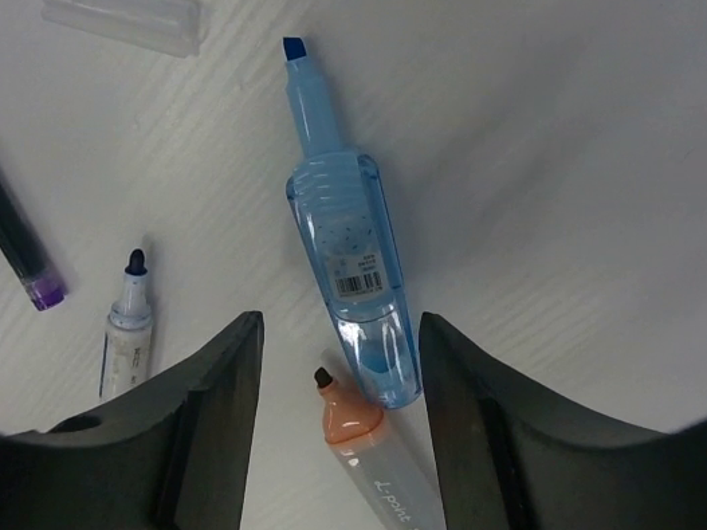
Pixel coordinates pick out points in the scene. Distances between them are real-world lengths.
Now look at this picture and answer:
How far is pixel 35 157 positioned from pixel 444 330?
13.6 centimetres

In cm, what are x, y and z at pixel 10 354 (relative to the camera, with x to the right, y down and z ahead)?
(-13.1, 3.4, 19.7)

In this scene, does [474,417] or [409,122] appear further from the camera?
[409,122]

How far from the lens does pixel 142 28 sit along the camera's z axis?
0.464 ft

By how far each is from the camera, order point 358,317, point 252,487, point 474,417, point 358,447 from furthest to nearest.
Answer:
point 252,487
point 358,447
point 358,317
point 474,417

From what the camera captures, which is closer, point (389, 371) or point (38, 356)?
point (389, 371)

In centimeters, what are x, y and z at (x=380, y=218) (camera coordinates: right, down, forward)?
(0.8, -1.3, 14.8)

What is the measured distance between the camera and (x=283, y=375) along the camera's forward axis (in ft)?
0.607

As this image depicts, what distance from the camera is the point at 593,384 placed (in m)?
0.172

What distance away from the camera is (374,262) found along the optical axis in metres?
0.151

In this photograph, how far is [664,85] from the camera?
0.133 meters

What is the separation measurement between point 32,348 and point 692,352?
227 mm

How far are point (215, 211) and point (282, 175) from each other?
25 mm

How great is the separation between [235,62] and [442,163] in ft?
0.209

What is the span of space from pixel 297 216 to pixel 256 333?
3.7 centimetres

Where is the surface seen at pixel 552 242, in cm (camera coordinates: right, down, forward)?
(5.8, -0.7, 15.4)

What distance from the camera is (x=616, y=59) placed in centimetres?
13.2

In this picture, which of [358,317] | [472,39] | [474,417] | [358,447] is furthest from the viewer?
[358,447]

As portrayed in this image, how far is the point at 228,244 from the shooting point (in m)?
0.166

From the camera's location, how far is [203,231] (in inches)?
6.50

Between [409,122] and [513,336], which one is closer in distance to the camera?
[409,122]

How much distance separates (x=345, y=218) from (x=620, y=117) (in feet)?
0.254

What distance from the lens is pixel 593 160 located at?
0.143m
